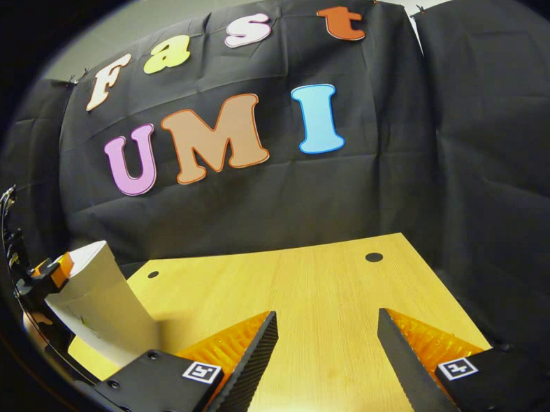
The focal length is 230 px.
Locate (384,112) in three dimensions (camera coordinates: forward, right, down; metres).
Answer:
(0.772, 0.403, -0.437)

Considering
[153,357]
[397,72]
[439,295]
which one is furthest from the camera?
[397,72]

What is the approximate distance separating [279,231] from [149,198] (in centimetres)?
56.9

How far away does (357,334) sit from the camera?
1.221ft

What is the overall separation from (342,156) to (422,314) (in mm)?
657

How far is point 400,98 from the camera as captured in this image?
0.751 metres

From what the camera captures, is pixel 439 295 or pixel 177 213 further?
pixel 177 213

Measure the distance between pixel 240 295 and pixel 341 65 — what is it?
0.991m

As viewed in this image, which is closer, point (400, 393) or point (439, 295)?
point (400, 393)

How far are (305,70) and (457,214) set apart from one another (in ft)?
3.011

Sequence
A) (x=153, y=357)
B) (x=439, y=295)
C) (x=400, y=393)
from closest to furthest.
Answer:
(x=153, y=357), (x=400, y=393), (x=439, y=295)

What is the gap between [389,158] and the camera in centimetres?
80.8

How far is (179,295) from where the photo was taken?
626mm

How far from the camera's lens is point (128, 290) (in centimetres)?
46.3

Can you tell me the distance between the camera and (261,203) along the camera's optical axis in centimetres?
86.0

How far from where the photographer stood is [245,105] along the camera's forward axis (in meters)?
0.782

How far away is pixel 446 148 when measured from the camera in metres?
0.748

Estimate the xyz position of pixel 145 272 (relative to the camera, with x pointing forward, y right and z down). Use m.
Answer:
(0.818, -0.561, 0.285)

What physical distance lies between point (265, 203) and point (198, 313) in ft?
1.637

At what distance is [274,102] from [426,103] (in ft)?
2.100

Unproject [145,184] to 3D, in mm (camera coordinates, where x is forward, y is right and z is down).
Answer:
(845, -545, -118)

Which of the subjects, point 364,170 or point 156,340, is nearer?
point 156,340

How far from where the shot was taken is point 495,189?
54.2 cm
